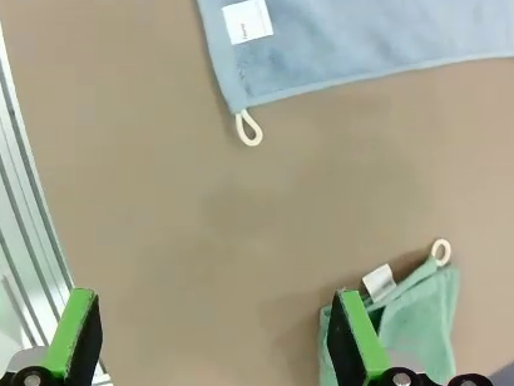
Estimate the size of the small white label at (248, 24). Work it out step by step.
Real span ≈ 3.1 cm
Edge pixels: (243, 2), (252, 39)
Apparent span = √((252 − 243)² + (39 − 2)²) = 38 px
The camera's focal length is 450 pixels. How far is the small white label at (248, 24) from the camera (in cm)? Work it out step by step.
Depth = focal length × real span ÷ apparent span = 450 × 3.1 ÷ 38 = 36.7 cm
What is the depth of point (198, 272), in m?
0.394
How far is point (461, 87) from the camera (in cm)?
40.0
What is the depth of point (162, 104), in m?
0.352
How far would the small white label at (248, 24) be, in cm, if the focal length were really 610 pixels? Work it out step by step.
Depth = focal length × real span ÷ apparent span = 610 × 3.1 ÷ 38 = 49.8 cm
